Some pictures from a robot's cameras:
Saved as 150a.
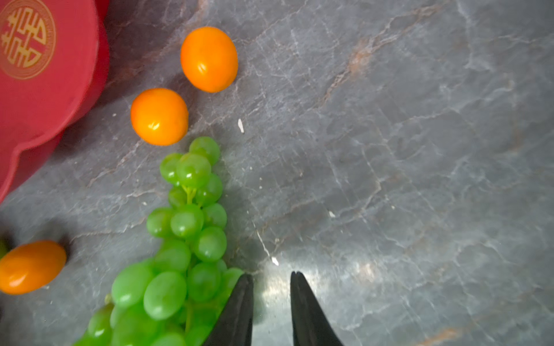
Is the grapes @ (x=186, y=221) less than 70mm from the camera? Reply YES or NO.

NO

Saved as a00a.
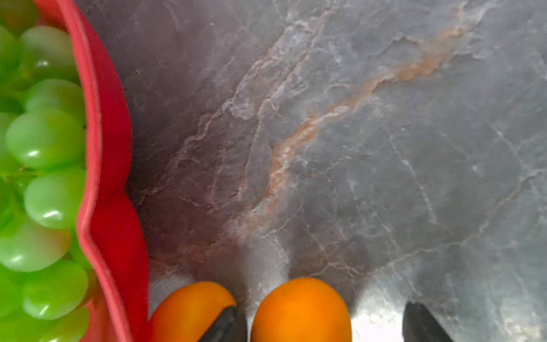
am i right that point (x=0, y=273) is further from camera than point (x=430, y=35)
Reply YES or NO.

YES

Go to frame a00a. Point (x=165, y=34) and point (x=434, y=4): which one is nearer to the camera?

point (x=434, y=4)

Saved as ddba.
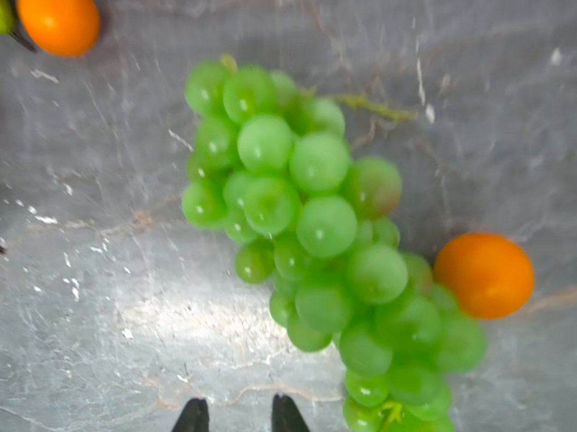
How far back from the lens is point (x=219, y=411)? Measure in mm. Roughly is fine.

170

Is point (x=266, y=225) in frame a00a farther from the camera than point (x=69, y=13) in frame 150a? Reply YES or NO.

NO

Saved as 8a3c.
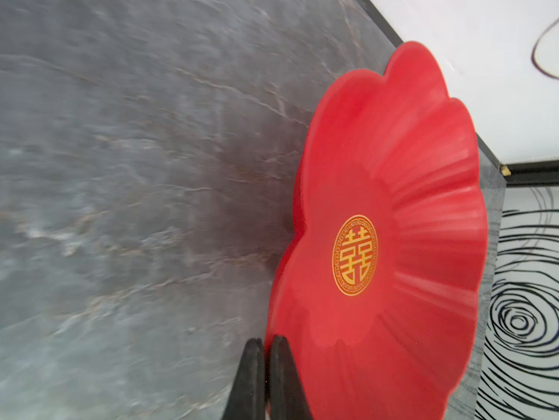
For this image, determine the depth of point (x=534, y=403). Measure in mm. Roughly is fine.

369

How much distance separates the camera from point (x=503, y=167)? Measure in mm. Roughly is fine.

434

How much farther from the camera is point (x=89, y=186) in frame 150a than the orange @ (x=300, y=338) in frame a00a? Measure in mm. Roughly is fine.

58

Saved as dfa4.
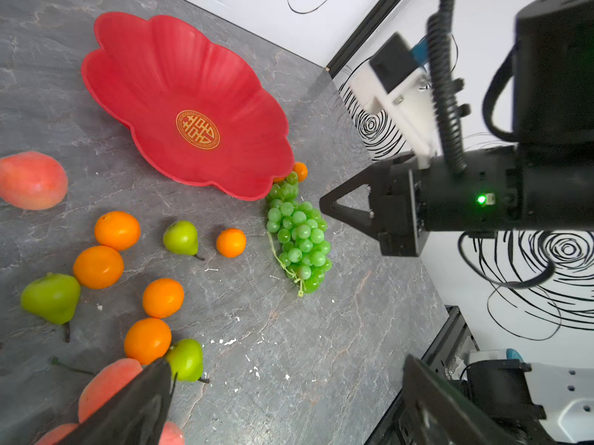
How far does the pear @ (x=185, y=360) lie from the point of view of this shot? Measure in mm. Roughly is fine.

198

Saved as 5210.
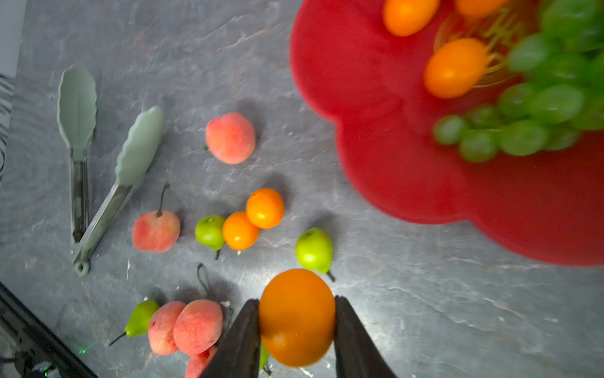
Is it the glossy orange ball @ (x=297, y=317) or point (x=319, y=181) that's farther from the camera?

point (x=319, y=181)

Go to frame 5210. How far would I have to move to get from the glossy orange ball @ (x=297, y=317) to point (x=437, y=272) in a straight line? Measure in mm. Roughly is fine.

137

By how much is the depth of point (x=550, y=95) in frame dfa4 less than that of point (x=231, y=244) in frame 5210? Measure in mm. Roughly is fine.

58

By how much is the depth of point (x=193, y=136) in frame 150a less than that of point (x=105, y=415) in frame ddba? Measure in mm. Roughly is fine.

36

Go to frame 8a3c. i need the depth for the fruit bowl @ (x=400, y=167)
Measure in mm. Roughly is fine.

179

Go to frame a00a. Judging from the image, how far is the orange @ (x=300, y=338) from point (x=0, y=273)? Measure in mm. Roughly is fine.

106

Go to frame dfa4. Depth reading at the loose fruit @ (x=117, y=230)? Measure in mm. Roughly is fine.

205

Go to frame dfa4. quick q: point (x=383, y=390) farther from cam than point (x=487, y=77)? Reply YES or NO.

NO

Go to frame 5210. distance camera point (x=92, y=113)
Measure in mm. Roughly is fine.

280

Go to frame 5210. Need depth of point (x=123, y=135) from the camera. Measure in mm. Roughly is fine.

268

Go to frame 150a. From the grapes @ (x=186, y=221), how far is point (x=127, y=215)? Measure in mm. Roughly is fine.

74

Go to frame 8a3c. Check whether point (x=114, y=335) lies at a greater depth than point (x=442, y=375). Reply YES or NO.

NO

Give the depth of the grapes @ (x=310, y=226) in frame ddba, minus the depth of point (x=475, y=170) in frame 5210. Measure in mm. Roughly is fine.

-38

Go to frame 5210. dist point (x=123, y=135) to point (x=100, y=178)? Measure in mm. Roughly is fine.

68

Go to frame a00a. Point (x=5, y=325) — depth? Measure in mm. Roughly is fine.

131

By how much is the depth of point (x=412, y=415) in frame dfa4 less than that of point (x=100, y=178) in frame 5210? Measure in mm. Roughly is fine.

196

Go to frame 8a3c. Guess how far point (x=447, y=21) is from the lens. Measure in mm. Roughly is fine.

251

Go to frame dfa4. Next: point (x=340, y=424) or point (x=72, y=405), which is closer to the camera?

point (x=72, y=405)

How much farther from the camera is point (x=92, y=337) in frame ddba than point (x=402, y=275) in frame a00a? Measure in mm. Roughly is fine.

70

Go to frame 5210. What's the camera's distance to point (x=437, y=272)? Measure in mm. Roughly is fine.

161

